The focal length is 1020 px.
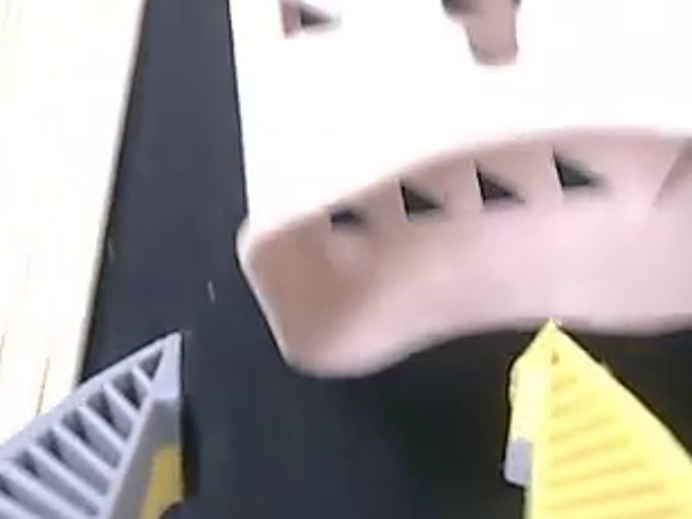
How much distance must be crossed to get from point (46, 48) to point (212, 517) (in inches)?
4.51

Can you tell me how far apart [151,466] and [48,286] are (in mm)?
109

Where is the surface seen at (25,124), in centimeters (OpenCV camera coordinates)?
(-7.3, -3.0, 22.5)

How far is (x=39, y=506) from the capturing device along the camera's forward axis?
97 mm

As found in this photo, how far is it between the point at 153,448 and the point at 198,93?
0.132 m

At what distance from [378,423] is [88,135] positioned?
0.293ft

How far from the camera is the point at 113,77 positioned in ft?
0.752

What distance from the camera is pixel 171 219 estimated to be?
218mm

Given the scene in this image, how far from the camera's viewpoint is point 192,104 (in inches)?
8.96

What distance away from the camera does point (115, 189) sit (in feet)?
0.727

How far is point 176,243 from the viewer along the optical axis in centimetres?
21.6

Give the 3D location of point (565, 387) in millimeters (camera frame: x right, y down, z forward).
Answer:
(26, 15, 127)

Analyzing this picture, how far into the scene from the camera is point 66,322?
207mm

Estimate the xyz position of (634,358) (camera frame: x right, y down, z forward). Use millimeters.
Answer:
(54, 18, 200)

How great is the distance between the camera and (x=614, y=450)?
0.115 meters

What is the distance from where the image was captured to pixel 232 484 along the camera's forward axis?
0.198 metres

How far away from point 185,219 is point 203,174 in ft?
0.036
